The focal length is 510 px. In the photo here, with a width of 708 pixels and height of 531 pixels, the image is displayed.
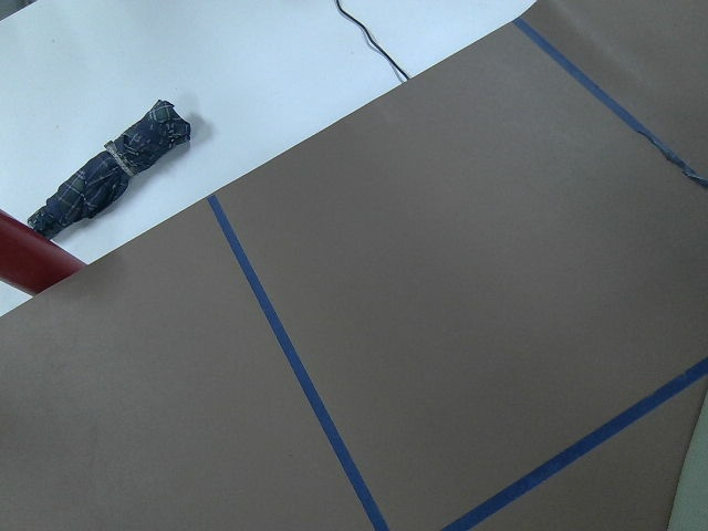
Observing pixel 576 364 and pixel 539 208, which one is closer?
pixel 576 364

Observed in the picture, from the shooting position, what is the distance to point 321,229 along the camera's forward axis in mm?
522

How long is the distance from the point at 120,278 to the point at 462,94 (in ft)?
1.362

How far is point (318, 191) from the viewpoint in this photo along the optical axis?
0.541m

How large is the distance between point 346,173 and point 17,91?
25.60 inches

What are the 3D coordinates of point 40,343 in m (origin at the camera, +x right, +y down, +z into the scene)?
(-0.321, 0.077, 0.524)

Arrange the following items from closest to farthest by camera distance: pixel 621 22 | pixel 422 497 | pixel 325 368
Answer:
pixel 422 497
pixel 325 368
pixel 621 22

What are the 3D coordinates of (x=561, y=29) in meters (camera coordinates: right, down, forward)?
(0.231, -0.267, 0.572)

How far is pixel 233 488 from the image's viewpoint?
1.423ft

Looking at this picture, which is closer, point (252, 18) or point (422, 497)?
point (422, 497)

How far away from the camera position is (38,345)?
0.523m

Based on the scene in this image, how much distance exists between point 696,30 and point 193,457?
661 millimetres

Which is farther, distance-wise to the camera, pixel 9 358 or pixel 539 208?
pixel 9 358

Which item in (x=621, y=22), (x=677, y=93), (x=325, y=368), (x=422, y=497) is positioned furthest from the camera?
(x=621, y=22)

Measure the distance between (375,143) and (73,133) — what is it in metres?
0.507

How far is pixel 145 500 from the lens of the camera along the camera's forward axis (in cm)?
44.2

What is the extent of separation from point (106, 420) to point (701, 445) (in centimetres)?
50.1

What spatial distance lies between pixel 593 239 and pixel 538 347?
0.381 feet

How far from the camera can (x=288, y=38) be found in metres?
0.785

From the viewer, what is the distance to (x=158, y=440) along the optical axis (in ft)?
1.515

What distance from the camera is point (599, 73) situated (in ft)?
1.772

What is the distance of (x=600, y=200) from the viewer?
0.482 meters

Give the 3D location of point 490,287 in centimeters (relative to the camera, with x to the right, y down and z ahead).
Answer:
(12.3, 1.7, 46.7)
